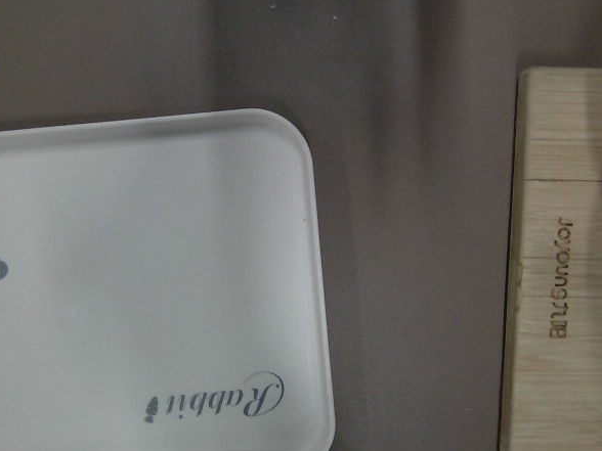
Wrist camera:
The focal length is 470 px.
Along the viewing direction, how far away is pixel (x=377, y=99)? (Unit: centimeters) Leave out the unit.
28.2
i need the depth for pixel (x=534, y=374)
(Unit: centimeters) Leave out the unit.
28.0
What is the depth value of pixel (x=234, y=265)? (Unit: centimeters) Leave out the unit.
29.0
